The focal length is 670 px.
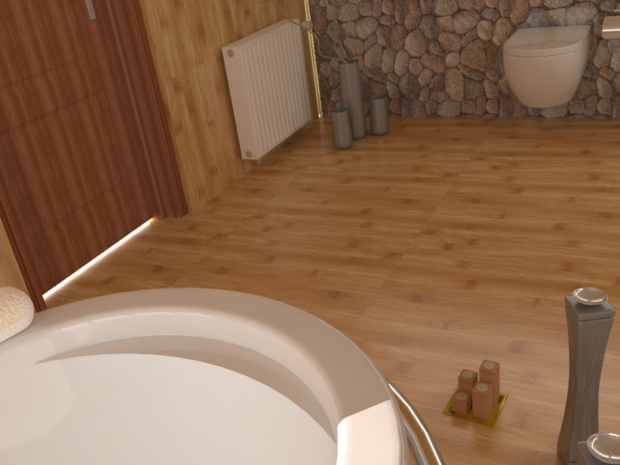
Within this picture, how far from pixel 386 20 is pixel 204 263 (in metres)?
2.02

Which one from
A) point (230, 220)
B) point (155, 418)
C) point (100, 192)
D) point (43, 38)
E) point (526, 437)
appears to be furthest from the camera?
point (230, 220)

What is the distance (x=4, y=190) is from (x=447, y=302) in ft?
5.58

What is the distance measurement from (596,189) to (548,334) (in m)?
1.13

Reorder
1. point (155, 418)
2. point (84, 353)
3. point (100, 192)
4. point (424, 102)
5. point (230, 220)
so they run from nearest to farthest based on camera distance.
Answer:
1. point (84, 353)
2. point (155, 418)
3. point (100, 192)
4. point (230, 220)
5. point (424, 102)

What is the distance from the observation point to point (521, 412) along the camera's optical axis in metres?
1.81

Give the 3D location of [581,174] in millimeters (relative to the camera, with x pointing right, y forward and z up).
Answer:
(1249, 3131, 264)

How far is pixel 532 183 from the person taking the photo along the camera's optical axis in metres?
3.12

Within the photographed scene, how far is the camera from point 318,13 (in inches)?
164

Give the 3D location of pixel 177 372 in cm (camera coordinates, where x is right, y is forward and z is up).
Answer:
(-25, 123, -26)

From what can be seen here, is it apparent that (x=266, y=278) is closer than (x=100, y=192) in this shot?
Yes

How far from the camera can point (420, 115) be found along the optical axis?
13.7 ft

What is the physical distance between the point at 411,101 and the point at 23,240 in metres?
2.49

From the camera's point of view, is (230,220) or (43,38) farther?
(230,220)

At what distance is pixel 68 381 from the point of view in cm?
122

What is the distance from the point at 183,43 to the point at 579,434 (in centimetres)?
243

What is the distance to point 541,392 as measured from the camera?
1.87 metres

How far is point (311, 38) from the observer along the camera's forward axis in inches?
168

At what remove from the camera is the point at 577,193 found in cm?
296

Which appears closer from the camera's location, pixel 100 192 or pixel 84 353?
pixel 84 353

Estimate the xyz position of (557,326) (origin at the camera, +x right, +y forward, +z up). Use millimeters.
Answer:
(781, 2133, -297)

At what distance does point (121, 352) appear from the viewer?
118 cm

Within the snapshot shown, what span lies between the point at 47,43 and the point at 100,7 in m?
0.34
